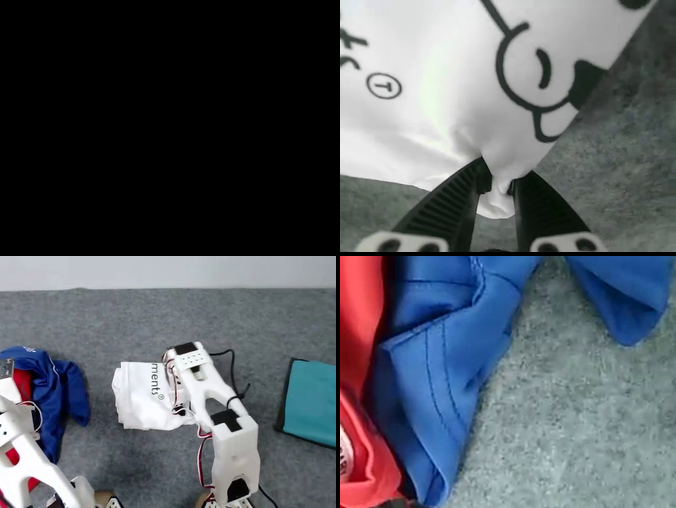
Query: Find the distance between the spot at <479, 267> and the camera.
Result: About 0.167 m.
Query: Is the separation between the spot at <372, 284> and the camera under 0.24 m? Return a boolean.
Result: True
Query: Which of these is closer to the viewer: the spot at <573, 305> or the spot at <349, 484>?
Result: The spot at <349, 484>.
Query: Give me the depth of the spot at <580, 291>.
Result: About 0.213 m.
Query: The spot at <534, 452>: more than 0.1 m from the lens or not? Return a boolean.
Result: True
